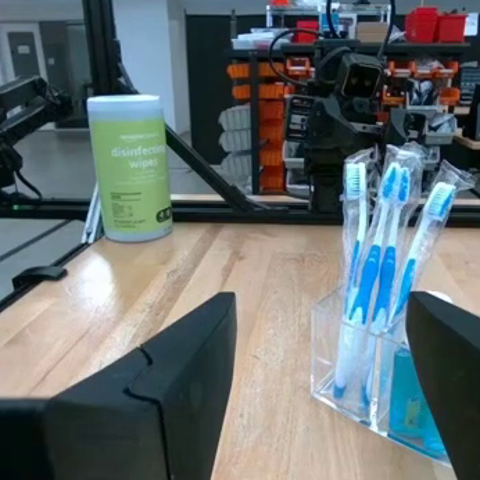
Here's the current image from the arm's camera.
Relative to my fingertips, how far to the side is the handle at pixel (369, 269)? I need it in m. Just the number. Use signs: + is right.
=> +0.058
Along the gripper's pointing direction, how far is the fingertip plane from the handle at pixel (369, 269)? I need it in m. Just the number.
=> 0.210
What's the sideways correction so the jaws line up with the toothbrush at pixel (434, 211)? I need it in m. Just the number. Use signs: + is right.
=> +0.109
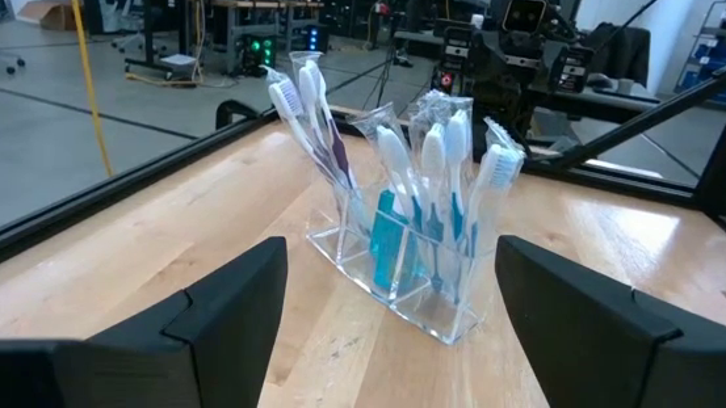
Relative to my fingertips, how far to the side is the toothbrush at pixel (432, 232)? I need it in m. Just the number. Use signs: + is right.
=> +0.052
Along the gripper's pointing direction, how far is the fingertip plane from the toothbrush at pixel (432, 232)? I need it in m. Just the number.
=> 0.194
